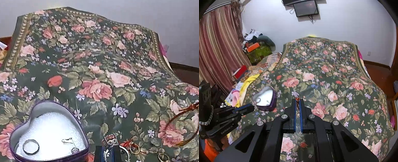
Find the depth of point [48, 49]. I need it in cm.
around 54.7 centimeters

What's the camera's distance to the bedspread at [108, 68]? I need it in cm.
around 35.9 centimeters

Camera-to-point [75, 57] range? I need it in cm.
around 50.7 centimeters

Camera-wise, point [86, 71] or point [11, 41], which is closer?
point [86, 71]

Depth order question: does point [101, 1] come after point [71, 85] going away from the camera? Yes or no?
yes

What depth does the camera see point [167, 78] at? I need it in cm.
around 61.0 centimeters

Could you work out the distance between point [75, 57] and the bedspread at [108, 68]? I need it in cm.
around 18.4 centimeters

